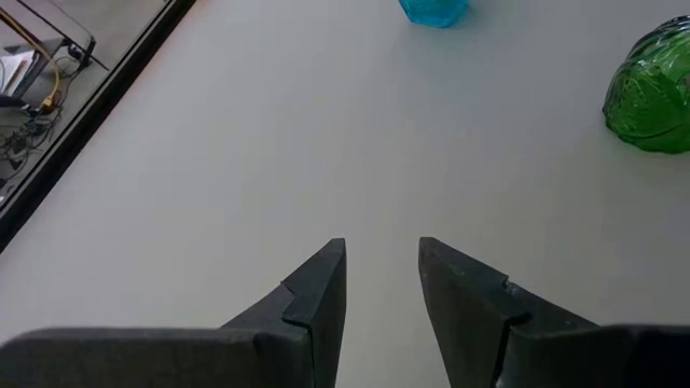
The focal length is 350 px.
[INFO] nearer of the green vase at [652, 92] and the spot at [161, 209]: The green vase at [652, 92]
[INFO] far object the spot at [265, 154] vs the spot at [510, 195]: The spot at [265, 154]
[INFO] estimated depth of the spot at [277, 319]: 60 millimeters
[INFO] the spot at [657, 125] vs the spot at [133, 171] nearer: The spot at [657, 125]
[INFO] Distance (the spot at [510, 195], the green vase at [652, 92]): 93 millimeters
